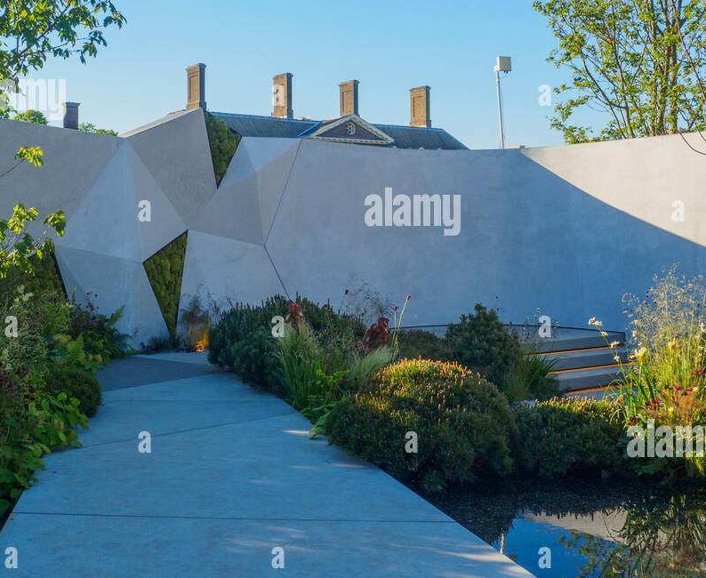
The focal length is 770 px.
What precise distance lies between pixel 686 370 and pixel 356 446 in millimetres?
2517

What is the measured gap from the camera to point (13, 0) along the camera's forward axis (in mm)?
5096

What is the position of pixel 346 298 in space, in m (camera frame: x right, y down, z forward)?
(-0.09, 0.14, 11.84)

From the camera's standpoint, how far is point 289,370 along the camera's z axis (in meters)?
7.11

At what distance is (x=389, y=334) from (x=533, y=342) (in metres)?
2.10

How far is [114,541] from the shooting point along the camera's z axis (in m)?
3.86

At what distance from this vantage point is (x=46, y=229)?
9.76 meters

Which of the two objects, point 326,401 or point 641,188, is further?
point 641,188

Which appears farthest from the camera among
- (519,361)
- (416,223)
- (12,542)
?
(416,223)

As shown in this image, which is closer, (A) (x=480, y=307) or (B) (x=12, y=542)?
(B) (x=12, y=542)

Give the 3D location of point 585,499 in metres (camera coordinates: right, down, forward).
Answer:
(1.51, 1.36, 4.92)

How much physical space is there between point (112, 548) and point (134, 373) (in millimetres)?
5169

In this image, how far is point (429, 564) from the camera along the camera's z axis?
3557 mm

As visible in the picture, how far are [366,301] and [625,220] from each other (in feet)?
13.4

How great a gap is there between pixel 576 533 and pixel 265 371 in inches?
155

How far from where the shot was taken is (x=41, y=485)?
4.72m

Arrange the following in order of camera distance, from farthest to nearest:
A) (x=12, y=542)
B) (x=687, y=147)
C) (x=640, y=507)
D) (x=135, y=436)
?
(x=687, y=147)
(x=135, y=436)
(x=640, y=507)
(x=12, y=542)

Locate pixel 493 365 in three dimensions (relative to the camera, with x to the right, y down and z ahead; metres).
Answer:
(1.40, 0.75, 7.53)

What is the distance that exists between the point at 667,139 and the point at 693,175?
0.70 m

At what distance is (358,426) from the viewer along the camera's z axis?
5.27m

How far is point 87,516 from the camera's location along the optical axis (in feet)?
13.8

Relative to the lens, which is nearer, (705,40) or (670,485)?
(670,485)

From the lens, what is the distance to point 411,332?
9.22m
